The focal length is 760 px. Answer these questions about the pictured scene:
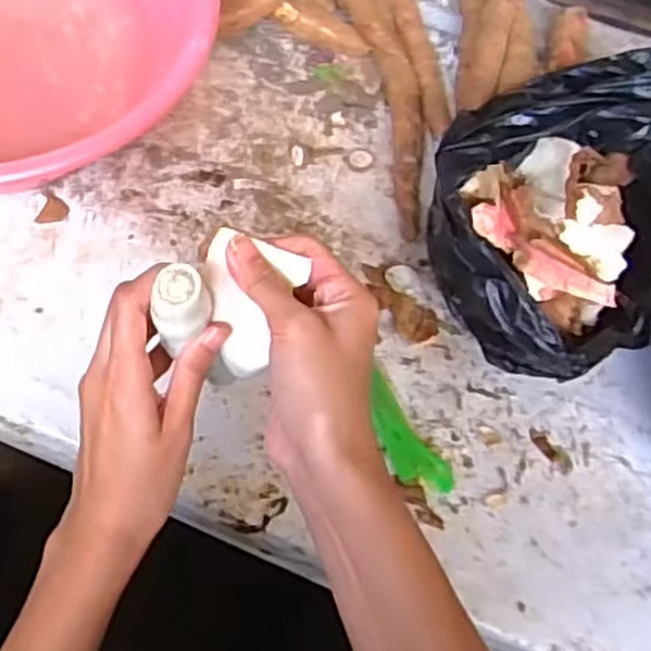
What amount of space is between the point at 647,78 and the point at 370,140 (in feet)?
0.75

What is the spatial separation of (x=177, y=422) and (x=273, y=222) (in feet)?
1.09

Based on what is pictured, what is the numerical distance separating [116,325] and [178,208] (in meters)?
0.32

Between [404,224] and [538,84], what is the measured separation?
0.18 metres

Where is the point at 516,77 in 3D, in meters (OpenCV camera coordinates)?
(0.174, -0.239, 0.741)

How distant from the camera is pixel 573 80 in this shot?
698mm

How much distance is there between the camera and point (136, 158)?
0.65 metres

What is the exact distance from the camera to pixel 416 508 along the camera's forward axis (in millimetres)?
582

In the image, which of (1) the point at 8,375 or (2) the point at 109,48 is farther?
(2) the point at 109,48

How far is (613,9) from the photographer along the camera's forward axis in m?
1.66

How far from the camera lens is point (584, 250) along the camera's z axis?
0.64 m

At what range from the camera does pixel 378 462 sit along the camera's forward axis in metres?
0.34

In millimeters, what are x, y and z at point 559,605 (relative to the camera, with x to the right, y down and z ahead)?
(147, 181, 583)

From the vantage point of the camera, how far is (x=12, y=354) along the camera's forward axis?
55.1 cm

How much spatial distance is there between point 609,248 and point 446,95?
22.9 cm

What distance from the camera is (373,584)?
1.109 ft

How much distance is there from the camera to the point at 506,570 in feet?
1.91

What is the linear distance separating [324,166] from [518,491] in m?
0.30

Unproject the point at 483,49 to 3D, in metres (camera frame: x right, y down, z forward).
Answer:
(0.143, -0.265, 0.732)
